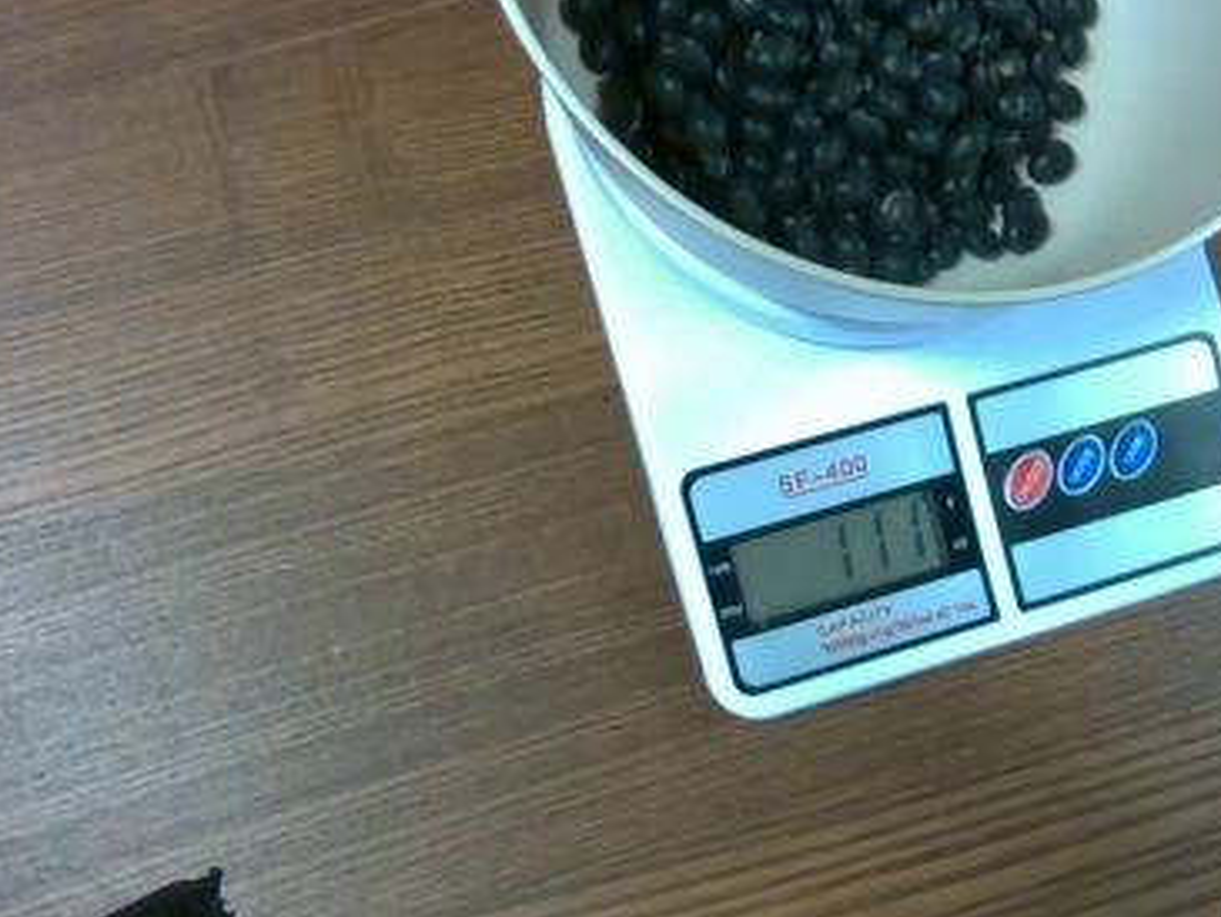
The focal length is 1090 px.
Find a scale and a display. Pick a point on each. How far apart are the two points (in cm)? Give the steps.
Scale: pixel (938, 493), depth ≈ 26.5 cm
Display: pixel (864, 547), depth ≈ 26.3 cm
Difference in the image plane ≈ 2.2 cm
Depth difference = 26.5 - 26.3 = 0.2 cm
Distance = √(difference in the image plane² + depth difference²) = √(2.2² + 0.2²) = 2.2 cm
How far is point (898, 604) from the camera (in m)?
0.27
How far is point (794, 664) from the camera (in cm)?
26.2
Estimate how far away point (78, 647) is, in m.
0.26
